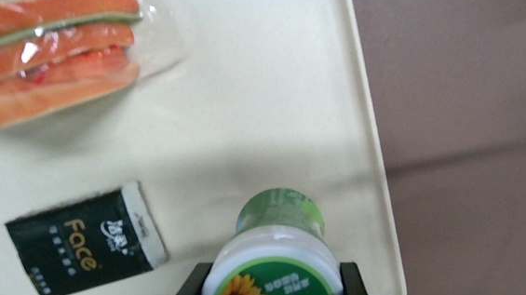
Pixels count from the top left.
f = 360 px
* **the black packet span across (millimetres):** 52
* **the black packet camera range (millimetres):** 211
